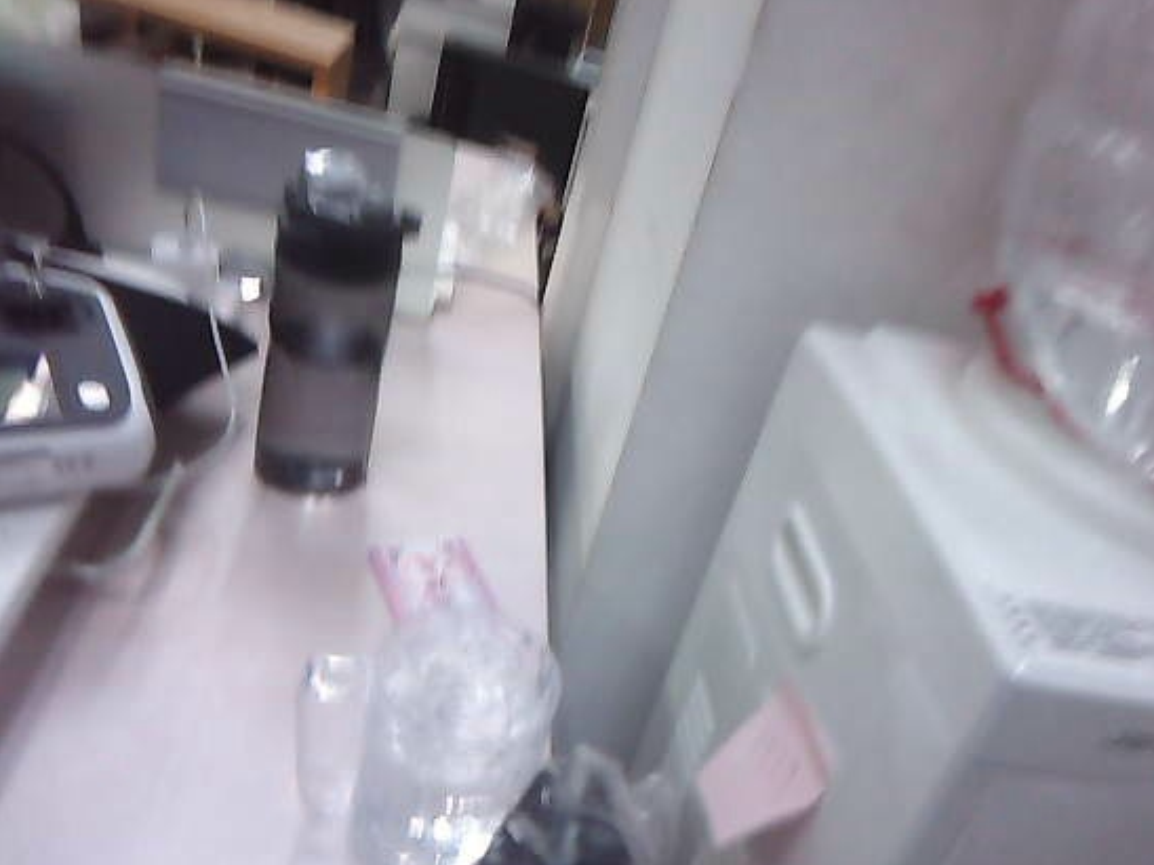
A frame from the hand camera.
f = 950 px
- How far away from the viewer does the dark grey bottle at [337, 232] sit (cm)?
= 53.3
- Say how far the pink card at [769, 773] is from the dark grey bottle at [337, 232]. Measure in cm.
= 36.6
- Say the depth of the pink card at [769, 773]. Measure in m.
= 0.457
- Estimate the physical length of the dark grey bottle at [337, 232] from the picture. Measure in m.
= 0.207
